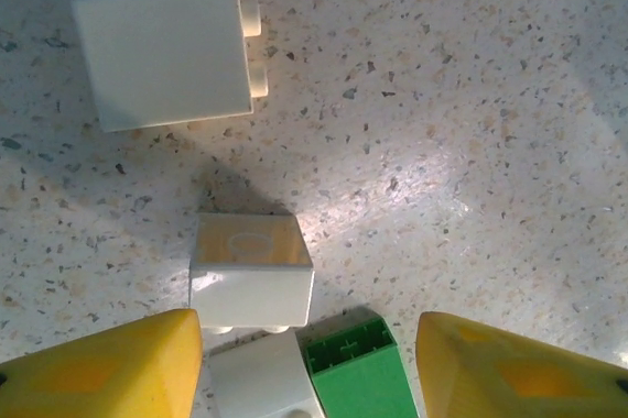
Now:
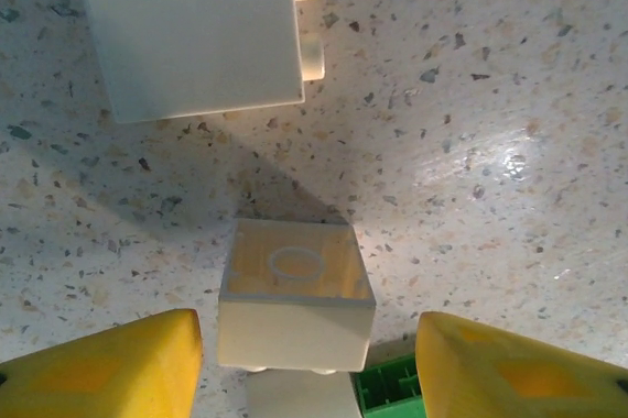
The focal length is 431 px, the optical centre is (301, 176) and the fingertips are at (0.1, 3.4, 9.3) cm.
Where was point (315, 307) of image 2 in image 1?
[267, 272]
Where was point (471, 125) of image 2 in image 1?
[384, 132]
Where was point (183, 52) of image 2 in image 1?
[157, 75]
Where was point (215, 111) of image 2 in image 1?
[182, 121]
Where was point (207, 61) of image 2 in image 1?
[177, 82]
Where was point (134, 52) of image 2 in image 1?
[119, 75]
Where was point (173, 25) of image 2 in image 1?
[150, 55]
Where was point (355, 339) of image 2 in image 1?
[299, 299]
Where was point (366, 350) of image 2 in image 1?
[308, 308]
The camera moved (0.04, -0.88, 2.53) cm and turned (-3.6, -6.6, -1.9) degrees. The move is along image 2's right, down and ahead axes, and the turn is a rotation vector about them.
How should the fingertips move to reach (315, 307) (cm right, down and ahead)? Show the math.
Same point in image 1: (267, 272)
Lens distortion: small
Without the rotation = (267, 272) rotated by (3.6, 6.6, 1.9) degrees = (314, 243)
Shift in y = 243 - 307 = -64 px
Pixels from centre = 243 - 176 = 67 px
Depth = (focal length * move down - pixels from centre * move ahead) / shift = (431 * (-0.88) - 67 * 2.53) / (-64) = (-379.28 - 169.51) / (-64) = -548.79 / (-64) = 8.6 cm
Right of the camera = (x - centre x) * depth / focal length = (315 - 301) * 8.6 / 431 = 0.3 cm
Down from the camera = (y - centre y) * depth / focal length = (307 - 176) * 8.6 / 431 = 2.6 cm
Offset = (right, down, depth) - fingertips = (0.3, 2.6, 8.6) - (0.1, 3.4, 9.3) = (0.2, -0.8, -0.7) cm
Between the fingers? maybe
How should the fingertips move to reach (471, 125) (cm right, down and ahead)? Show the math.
Same point in image 1: (384, 132)
Lens distortion: small
Without the rotation = (384, 132) rotated by (3.6, 6.6, 1.9) degrees = (440, 106)
Shift in x = 440 - 471 = -31 px
Pixels from centre = 440 - 301 = 139 px
Depth = (focal length * move right - pixels from centre * move ahead) / shift = (431 * 0.04 - 139 * 2.53) / (-31) = (17.24 - 351.67) / (-31) = -334.43 / (-31) = 10.8 cm
Right of the camera = (x - centre x) * depth / focal length = (471 - 301) * 10.8 / 431 = 4.3 cm
Down from the camera = (y - centre y) * depth / focal length = (125 - 176) * 10.8 / 431 = -1.3 cm
Offset = (right, down, depth) - fingertips = (4.3, -1.3, 10.8) - (0.1, 3.4, 9.3) = (4.2, -4.7, 1.5) cm
Between the fingers? no
